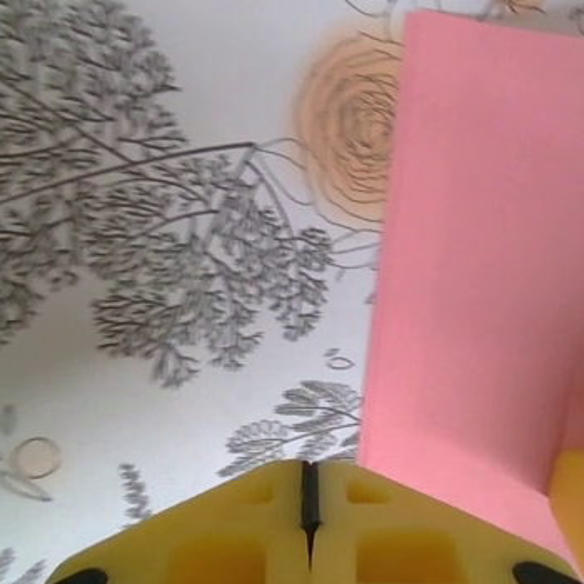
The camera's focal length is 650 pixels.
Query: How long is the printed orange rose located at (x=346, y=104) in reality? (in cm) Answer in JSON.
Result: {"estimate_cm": 3.5}
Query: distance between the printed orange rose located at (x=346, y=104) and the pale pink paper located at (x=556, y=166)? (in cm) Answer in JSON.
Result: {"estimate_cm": 5.8}
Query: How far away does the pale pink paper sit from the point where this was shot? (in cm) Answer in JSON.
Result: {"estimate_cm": 15.6}
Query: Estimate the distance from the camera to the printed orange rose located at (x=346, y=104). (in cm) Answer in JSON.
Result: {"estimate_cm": 13.3}
